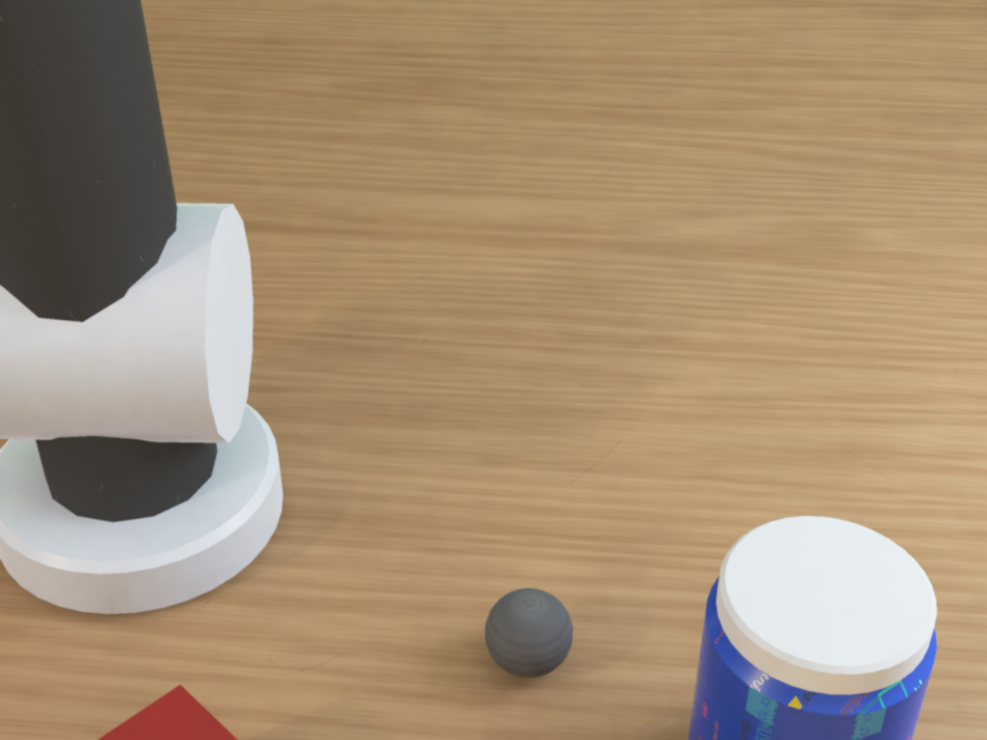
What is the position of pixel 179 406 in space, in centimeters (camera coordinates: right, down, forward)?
(-13.5, 1.6, 61.6)

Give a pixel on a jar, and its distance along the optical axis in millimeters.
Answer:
[814,637], 511 millimeters

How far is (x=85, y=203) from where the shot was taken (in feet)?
1.86

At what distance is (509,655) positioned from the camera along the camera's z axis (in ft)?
2.06

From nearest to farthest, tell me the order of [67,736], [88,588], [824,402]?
1. [67,736]
2. [88,588]
3. [824,402]

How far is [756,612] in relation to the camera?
0.52 meters

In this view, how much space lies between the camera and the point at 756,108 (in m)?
1.08

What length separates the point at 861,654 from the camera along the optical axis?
1.657ft

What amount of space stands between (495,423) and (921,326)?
0.893ft

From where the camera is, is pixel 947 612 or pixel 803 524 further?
pixel 947 612

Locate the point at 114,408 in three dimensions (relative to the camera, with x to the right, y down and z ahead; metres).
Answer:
(-0.164, 0.017, 0.618)

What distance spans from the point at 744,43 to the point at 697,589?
0.62 metres

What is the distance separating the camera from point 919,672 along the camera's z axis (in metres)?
0.52

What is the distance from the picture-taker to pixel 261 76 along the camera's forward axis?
1120mm

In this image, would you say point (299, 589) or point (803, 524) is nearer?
point (803, 524)

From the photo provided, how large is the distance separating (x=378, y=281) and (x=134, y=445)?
0.28 metres

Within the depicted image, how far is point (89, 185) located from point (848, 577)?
0.33 meters

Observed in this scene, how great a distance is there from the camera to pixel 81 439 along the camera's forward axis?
647 millimetres
